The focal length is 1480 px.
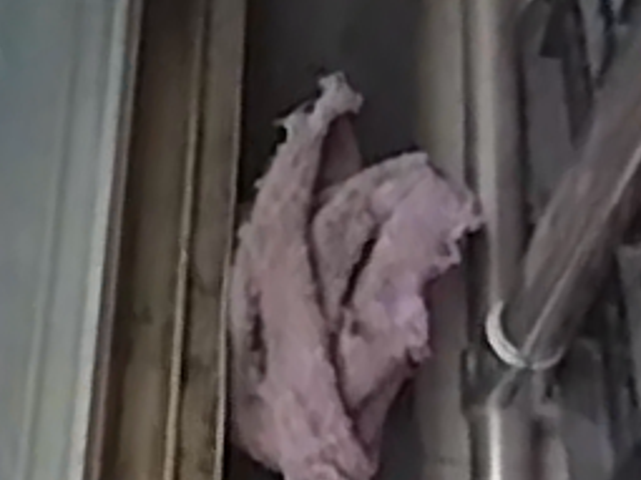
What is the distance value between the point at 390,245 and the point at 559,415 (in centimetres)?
9.8

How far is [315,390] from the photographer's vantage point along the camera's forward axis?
56.7 cm

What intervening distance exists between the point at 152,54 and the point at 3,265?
117 mm

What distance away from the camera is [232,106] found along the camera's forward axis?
62.6 centimetres

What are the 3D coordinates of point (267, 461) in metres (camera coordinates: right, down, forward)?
(-0.021, 0.084, 0.578)

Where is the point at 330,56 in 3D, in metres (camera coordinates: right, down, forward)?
(0.004, -0.083, 0.678)

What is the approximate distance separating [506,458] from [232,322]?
0.421ft

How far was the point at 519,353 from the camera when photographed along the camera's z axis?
581 mm

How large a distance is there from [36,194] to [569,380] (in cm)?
22.9

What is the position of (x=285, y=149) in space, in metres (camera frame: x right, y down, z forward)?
(-0.015, -0.037, 0.611)

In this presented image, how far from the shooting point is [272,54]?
0.665 meters

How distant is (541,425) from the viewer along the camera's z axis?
63.4 cm

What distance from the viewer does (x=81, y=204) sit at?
2.006 ft

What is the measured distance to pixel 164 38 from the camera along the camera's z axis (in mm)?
650

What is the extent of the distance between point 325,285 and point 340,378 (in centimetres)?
3.7

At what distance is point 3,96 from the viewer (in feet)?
2.105

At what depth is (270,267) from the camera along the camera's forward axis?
0.576 m
